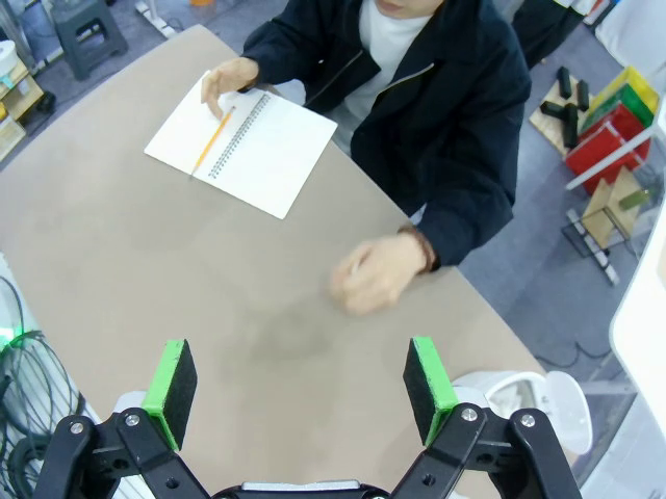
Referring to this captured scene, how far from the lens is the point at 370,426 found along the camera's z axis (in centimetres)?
53.0

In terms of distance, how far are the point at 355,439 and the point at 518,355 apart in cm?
31.5

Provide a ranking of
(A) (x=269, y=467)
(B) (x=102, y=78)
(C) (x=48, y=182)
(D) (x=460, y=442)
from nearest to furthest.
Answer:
1. (D) (x=460, y=442)
2. (A) (x=269, y=467)
3. (C) (x=48, y=182)
4. (B) (x=102, y=78)

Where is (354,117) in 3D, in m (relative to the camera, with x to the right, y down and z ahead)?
(0.045, -0.307, 0.780)

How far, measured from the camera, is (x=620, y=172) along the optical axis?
4.768 feet

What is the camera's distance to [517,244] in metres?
1.659

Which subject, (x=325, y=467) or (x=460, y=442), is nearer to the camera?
(x=460, y=442)

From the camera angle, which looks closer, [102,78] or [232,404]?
[232,404]

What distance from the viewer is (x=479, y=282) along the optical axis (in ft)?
5.190

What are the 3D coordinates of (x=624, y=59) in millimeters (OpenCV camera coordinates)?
(2574, -1766, 2264)

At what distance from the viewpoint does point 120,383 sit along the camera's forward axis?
493 mm

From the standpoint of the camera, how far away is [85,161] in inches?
22.40

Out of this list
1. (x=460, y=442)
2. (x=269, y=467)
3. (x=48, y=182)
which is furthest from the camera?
(x=48, y=182)

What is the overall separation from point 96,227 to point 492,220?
652mm

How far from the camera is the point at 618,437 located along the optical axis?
4.462 ft

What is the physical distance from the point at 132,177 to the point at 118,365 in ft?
1.027

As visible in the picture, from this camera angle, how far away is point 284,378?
0.532m

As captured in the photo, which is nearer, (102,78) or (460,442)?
(460,442)

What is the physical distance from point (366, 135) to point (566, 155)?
1736 millimetres

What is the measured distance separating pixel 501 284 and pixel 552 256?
36.7 centimetres

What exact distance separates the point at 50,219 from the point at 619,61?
3.903m

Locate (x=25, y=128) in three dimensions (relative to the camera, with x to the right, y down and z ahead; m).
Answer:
(-1.596, -0.680, 1.399)

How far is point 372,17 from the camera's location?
558mm
